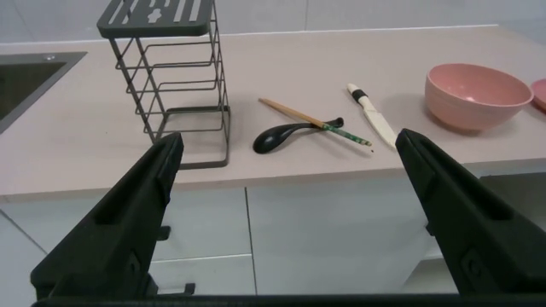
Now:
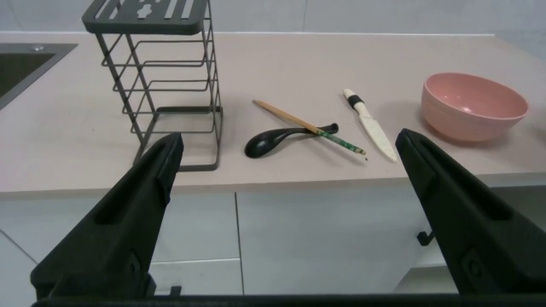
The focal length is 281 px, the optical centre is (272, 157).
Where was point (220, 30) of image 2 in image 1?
[226, 32]
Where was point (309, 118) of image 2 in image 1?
[314, 114]
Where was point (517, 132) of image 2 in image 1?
[521, 118]
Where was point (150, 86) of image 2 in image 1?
[160, 88]
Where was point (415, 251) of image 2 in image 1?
[423, 243]
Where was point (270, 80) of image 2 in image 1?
[274, 79]
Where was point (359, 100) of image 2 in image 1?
[363, 94]
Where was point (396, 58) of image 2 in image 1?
[398, 52]
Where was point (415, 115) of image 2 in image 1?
[420, 106]
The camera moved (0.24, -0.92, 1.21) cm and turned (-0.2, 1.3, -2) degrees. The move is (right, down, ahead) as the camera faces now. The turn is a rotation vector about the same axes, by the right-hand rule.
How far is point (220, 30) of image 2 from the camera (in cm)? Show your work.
Same point in image 1: (226, 32)
Lens distortion: small
Corrected for the turn = (226, 32) rotated by (0.2, -1.3, 2) degrees = (224, 29)
Parallax in x = 224 - 220 = 4 px, too small to triangulate
Depth by eye: about 80.1 cm
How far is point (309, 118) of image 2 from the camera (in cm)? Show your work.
Same point in image 1: (314, 114)
Lens distortion: small
Corrected for the turn = (314, 114) rotated by (0.2, -1.3, 2) degrees = (309, 115)
Parallax in y = 115 - 118 = -3 px, too small to triangulate
Depth by eye: about 49.6 cm
